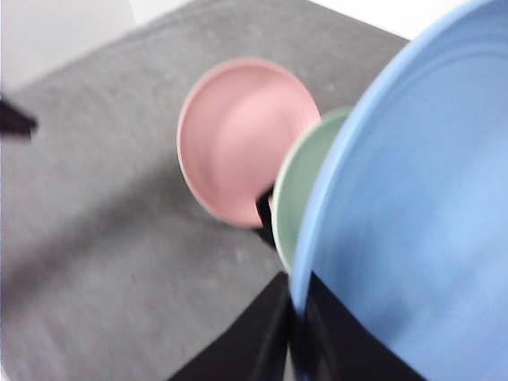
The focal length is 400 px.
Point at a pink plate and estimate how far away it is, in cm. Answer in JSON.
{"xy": [247, 108], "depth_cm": 49.6}
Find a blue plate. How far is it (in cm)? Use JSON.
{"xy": [436, 229], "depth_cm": 15.9}
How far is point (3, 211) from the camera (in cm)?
56.8
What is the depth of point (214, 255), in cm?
50.4
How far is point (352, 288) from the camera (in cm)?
14.0
